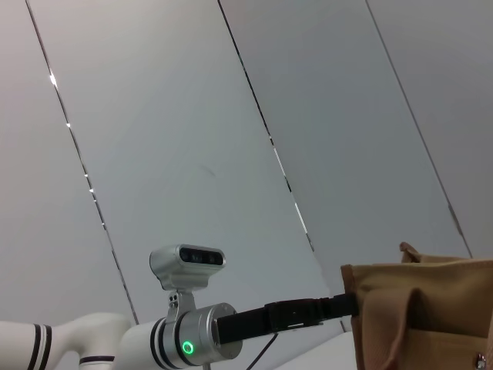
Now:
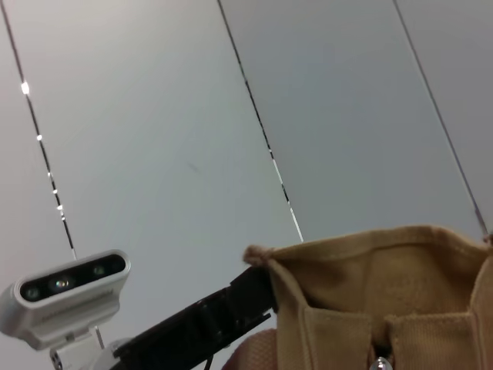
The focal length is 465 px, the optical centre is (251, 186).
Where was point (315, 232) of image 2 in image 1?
[318, 225]
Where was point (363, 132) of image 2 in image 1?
[358, 141]
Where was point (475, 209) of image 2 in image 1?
[449, 207]
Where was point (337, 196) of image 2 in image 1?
[336, 195]
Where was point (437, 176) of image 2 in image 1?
[418, 180]
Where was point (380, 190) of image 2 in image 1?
[372, 191]
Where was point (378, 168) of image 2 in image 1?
[370, 172]
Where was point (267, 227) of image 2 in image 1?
[276, 222]
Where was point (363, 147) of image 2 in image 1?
[357, 154]
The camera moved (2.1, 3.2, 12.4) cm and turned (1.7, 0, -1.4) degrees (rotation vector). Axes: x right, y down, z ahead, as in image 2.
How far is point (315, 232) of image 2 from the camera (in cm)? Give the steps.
Same point in image 1: (318, 225)
Lens distortion: small
With the camera's turn undone = (318, 225) rotated by (-1.7, 0, 1.4) degrees = (317, 241)
Parallax in y = 241 - 232 = 9 px, too small to triangulate
Estimated depth ≈ 84.2 cm
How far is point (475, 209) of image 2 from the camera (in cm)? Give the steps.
Same point in image 1: (449, 207)
Lens distortion: small
With the camera's turn undone = (449, 207) rotated by (-1.7, 0, 1.4) degrees = (449, 226)
Parallax in x = 449 - 475 = -26 px
Pixels from centre = 449 - 251 = 198 px
Depth = (focal length × move right - pixels from centre × move ahead) / parallax = (465 × 2.1 - 198 × 12.4) / (-26) = (976.5 - 2455.2) / (-26) = -1478.7 / (-26) = 56.9 cm
